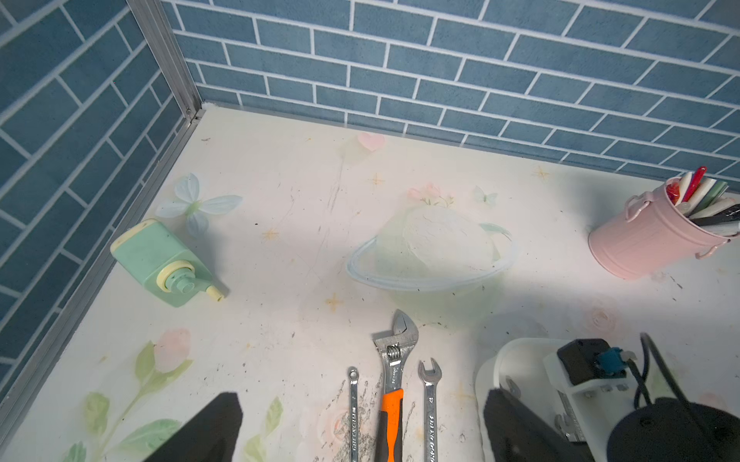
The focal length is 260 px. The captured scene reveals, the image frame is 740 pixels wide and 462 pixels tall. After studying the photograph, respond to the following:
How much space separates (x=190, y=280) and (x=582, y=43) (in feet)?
2.02

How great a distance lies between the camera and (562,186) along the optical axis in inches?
19.45

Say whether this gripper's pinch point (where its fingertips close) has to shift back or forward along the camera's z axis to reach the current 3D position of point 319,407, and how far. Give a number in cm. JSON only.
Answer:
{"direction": "forward", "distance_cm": 19.2}

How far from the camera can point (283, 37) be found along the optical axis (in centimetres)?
43.2

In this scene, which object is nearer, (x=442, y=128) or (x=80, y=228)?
(x=80, y=228)

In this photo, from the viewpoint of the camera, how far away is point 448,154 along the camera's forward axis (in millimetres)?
502

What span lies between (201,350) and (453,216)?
395 mm

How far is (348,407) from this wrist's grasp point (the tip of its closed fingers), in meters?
0.23

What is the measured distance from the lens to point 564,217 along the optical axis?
459mm

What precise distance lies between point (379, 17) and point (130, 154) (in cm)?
44.5

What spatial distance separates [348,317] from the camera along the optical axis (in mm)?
335

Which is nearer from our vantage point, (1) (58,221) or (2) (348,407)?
(2) (348,407)

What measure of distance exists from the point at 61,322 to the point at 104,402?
0.440ft

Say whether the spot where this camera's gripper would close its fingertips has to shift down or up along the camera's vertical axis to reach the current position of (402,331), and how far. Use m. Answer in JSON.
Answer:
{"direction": "down", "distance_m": 0.049}

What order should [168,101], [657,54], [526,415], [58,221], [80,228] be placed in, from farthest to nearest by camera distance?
[168,101]
[657,54]
[80,228]
[58,221]
[526,415]

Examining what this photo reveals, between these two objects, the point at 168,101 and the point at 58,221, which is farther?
the point at 168,101

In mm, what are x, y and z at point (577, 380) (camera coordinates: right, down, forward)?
(178, 104, 214)

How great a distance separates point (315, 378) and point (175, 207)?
31.0 centimetres

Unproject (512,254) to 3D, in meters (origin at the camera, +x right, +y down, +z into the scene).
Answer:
(0.236, 0.013, 0.408)

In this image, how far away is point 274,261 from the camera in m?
0.36

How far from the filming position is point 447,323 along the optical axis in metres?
0.35

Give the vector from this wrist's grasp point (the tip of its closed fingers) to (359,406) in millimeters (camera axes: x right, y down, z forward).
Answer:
(-4, 118, 196)

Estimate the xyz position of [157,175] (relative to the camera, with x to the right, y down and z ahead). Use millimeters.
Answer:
(-349, -113, 441)

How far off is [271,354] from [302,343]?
37mm

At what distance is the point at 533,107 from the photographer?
475mm

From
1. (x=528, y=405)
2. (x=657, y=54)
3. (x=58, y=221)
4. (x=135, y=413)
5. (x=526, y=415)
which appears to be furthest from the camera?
(x=657, y=54)

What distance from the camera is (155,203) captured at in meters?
0.39
